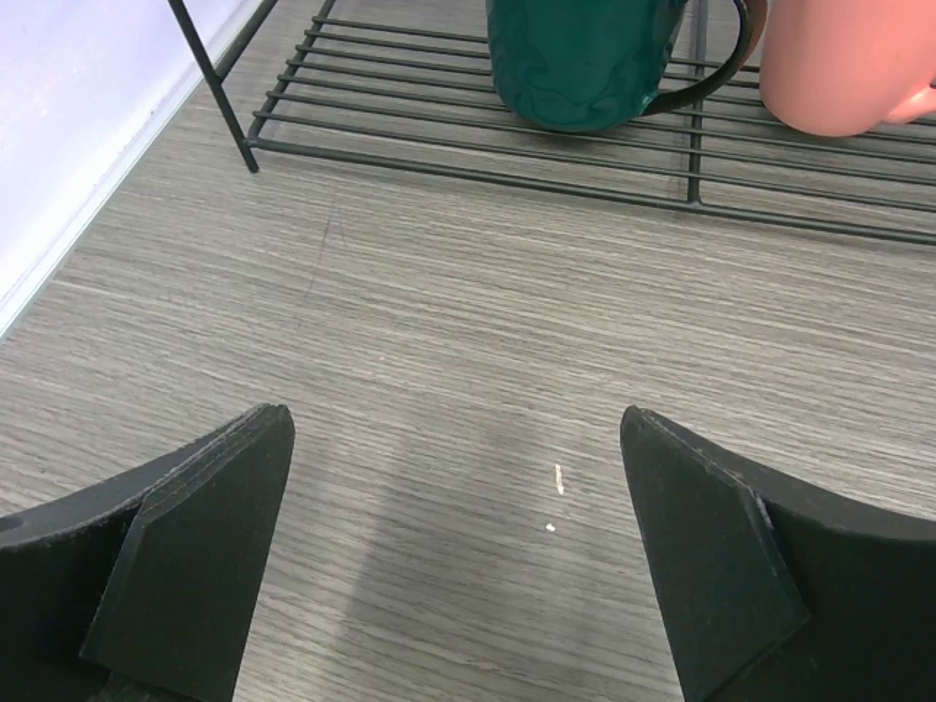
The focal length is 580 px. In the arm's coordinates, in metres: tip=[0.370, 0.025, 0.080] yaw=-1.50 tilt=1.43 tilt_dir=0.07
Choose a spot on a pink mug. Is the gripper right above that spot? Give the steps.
Pink mug: pixel (846, 65)
Where the gripper would land: (466, 496)
Offset right in the picture ≈ 0.156 m
Offset up in the picture ≈ 0.153 m
Picture right, in the arm's axes = (cos(yaw), sin(yaw)) = (cos(-1.50), sin(-1.50)) = (0.071, -0.997)
Picture up, in the arm's axes = (-sin(yaw), cos(yaw)) = (0.997, 0.071)
Move = offset right * picture right + offset up * picture up = 0.156 * (0.071, -0.997) + 0.153 * (0.997, 0.071) = (0.164, -0.145) m
Target = tip + move = (0.370, 0.025) + (0.164, -0.145) = (0.534, -0.120) m
Distance to move = sqrt(0.164^2 + (-0.145)^2) = 0.219 m
Lined up (within 0.02 m)? 0.219 >= 0.02, so no
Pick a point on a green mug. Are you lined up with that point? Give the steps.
Green mug: pixel (576, 65)
Where the gripper would land: (466, 496)
Offset right in the picture ≈ 0.049 m
Offset up in the picture ≈ 0.159 m
Picture right, in the arm's axes = (cos(yaw), sin(yaw)) = (cos(-1.50), sin(-1.50)) = (0.071, -0.997)
Picture up, in the arm's axes = (-sin(yaw), cos(yaw)) = (0.997, 0.071)
Move = offset right * picture right + offset up * picture up = 0.049 * (0.071, -0.997) + 0.159 * (0.997, 0.071) = (0.162, -0.038) m
Target = tip + move = (0.370, 0.025) + (0.162, -0.038) = (0.532, -0.013) m
Distance to move = sqrt(0.162^2 + (-0.038)^2) = 0.166 m
Lined up (within 0.02 m)? 0.166 >= 0.02, so no
